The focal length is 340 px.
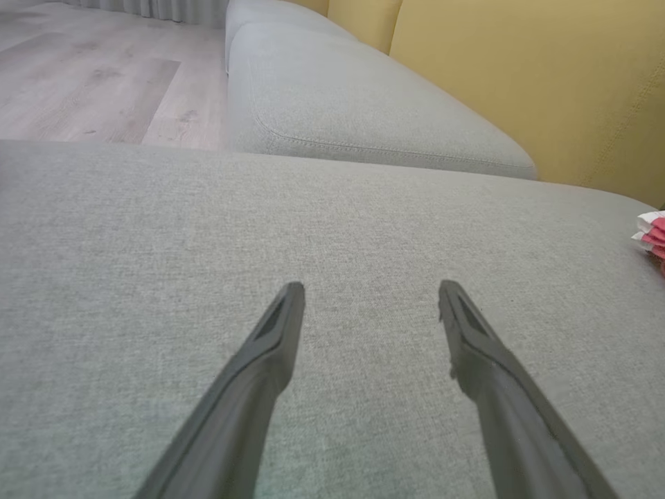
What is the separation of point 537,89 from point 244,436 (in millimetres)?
864

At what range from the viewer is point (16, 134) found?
1.032 m

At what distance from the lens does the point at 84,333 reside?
0.140m

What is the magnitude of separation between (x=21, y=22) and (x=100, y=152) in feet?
9.003

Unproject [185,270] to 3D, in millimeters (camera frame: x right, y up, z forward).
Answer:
(-72, -11, 175)

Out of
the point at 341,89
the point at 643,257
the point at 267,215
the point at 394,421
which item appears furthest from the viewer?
the point at 341,89

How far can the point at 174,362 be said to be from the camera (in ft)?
0.444

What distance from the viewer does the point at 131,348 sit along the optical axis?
13.8 cm

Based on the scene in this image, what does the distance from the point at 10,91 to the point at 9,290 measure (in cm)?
159.9

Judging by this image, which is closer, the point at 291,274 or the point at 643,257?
the point at 291,274

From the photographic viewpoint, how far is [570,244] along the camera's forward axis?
10.51 inches

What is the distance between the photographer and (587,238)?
0.285m

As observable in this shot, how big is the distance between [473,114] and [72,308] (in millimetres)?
815

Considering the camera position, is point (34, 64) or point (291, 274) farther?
point (34, 64)

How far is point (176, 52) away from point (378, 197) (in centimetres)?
235.2

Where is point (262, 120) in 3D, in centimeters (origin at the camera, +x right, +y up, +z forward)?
(-10.1, 19.1, 52.3)

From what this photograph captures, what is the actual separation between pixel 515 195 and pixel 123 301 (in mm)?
354

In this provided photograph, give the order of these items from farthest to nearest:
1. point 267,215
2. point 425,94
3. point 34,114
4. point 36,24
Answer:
point 36,24 → point 34,114 → point 425,94 → point 267,215

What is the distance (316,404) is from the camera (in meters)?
0.129

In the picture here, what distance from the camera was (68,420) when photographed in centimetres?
11.5

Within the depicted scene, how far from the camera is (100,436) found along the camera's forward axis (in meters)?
0.112

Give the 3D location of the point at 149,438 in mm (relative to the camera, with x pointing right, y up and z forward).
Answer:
(-60, -62, 114)

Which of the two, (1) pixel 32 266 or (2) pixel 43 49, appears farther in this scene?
(2) pixel 43 49
